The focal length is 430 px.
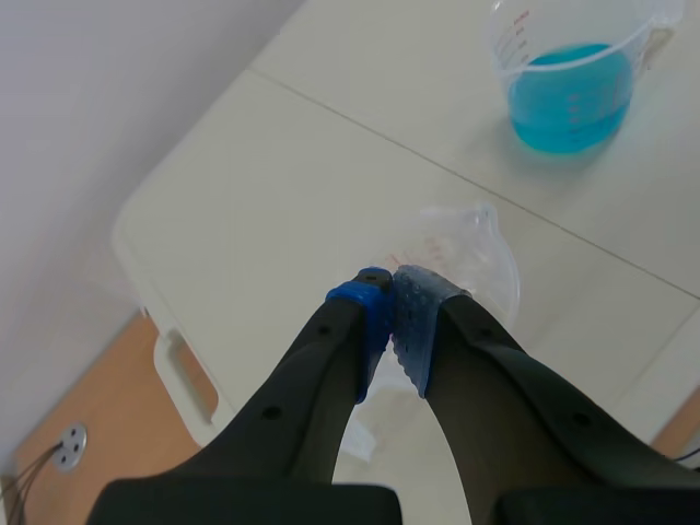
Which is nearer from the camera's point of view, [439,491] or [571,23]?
[439,491]

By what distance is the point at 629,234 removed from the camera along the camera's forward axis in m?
0.258

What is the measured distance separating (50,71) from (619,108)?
2.010 feet

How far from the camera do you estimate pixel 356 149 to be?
0.390 meters

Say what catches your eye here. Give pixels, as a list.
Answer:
- empty beaker (470, 252)

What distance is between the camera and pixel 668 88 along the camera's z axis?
0.285 meters

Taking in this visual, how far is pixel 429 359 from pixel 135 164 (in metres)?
0.667

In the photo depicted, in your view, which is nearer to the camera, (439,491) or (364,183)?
(439,491)

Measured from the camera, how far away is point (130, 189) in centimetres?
65.5

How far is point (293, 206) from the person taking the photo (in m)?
0.396

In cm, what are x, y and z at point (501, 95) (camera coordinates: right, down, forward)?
(11.9, -14.2, 34.4)

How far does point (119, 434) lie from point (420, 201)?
0.609 meters

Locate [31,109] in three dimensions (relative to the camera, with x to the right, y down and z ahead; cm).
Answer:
(-40.1, -20.1, 52.7)

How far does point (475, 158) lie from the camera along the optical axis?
0.330 m

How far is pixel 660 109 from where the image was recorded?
282 millimetres

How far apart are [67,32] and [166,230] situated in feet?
0.944

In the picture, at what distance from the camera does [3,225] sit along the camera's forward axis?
57.1 cm

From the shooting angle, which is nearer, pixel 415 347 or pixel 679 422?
pixel 415 347
